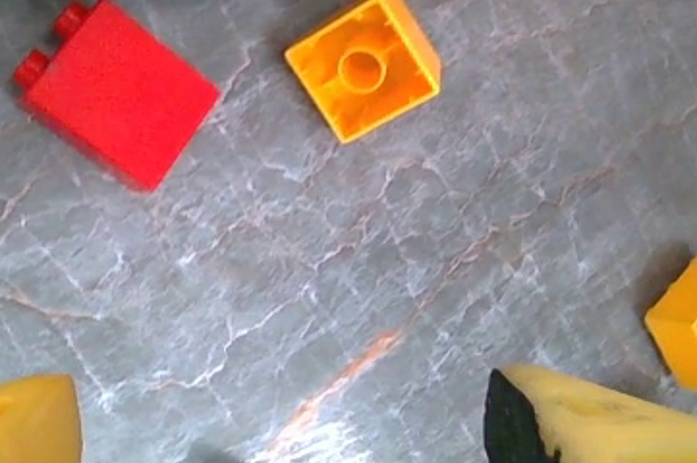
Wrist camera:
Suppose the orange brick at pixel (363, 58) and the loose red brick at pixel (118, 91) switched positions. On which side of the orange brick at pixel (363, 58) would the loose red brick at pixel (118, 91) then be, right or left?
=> right
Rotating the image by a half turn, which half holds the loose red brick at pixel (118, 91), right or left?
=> right
